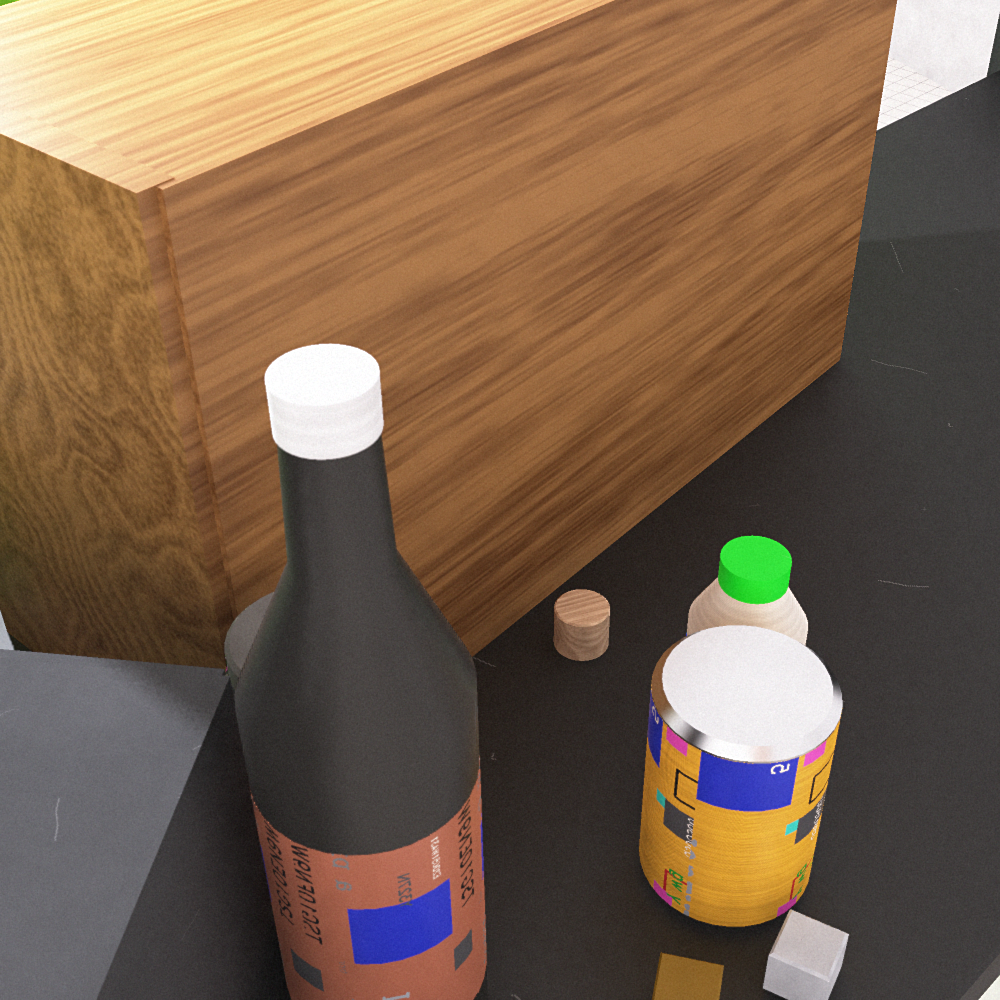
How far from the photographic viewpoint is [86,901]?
389 mm

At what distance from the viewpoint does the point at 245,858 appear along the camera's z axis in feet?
1.617

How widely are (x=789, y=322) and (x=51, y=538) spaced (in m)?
0.458

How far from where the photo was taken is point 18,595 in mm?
688

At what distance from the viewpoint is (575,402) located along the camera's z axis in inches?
27.02

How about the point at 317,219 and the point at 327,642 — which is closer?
the point at 327,642

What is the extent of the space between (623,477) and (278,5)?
309mm

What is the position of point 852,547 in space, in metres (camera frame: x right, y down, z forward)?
(0.198, 0.027, 0.772)

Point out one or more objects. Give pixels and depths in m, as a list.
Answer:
- can (736,773): 0.514 m
- cylinder (581,624): 0.688 m

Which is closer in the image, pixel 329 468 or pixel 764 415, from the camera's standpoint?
pixel 329 468

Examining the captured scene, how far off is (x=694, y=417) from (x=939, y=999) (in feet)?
1.163

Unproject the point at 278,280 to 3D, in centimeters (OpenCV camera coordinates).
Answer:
(-8.0, -7.9, 49.4)

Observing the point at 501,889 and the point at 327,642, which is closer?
the point at 327,642

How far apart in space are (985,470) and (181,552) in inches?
20.03

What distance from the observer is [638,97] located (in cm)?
62.3

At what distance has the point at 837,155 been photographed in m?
0.803

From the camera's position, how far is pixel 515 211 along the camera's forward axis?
58.6 cm

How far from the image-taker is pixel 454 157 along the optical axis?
21.34 inches
